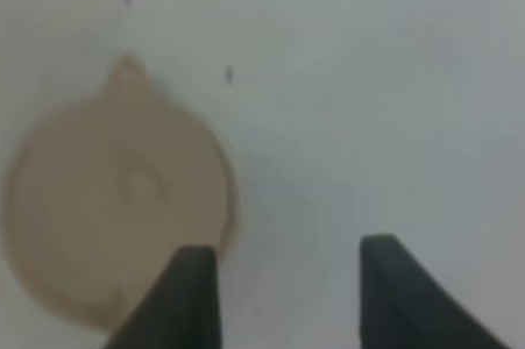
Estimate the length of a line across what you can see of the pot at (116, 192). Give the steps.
True size ≈ 11.1 cm
Opposite edges: (20, 277), (206, 128)
Apparent size = √((206 − 20)² + (277 − 128)²) = 238 px
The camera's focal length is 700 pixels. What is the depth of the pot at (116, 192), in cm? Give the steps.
Distance from the camera = focal length × true size / apparent size = 700 × 11.1 / 238 = 32.6 cm
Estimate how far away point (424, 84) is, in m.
0.40
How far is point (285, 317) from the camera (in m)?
0.34
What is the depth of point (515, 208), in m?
0.39
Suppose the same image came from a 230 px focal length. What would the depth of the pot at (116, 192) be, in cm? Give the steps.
Distance from the camera = focal length × true size / apparent size = 230 × 11.1 / 238 = 10.7 cm
